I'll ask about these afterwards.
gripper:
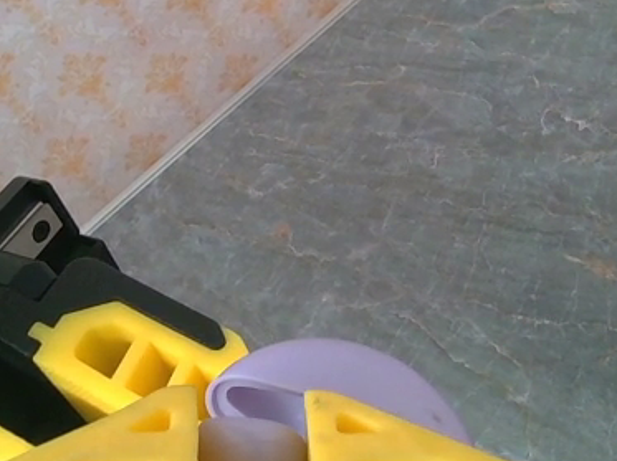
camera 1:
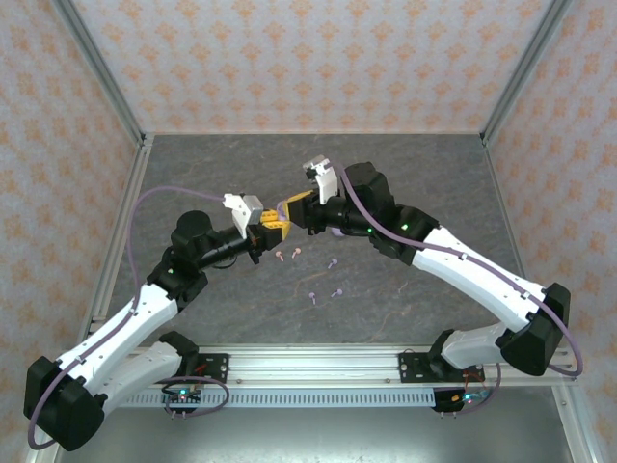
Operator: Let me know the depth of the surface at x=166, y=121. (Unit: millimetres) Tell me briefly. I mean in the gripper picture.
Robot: That's 724mm.
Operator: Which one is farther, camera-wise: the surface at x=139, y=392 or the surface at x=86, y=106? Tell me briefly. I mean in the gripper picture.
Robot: I'd go with the surface at x=86, y=106.
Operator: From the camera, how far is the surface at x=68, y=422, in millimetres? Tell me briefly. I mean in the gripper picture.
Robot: 149mm or so.
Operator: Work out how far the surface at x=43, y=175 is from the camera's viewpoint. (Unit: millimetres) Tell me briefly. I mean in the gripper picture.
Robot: It's 667mm away.
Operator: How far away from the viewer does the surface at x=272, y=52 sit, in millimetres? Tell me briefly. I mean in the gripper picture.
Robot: It's about 764mm away.
